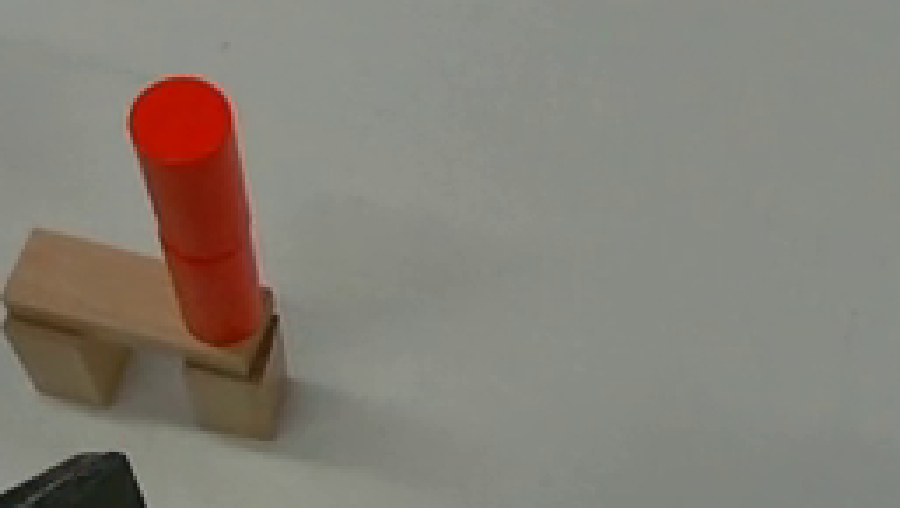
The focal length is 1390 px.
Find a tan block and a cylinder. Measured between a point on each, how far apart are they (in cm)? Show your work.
Tan block: pixel (68, 366), depth ≈ 42.9 cm
Cylinder: pixel (183, 120), depth ≈ 32.0 cm
Offset in the image plane ≈ 9.0 cm
Depth offset = 42.9 − 32.0 = 10.9 cm
Total distance = √(offset in the image plane² + depth offset²) = √(9.0² + 10.9²) = 14.1 cm
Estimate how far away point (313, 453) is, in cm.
45.6
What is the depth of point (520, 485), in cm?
45.8
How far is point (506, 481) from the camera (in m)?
0.458
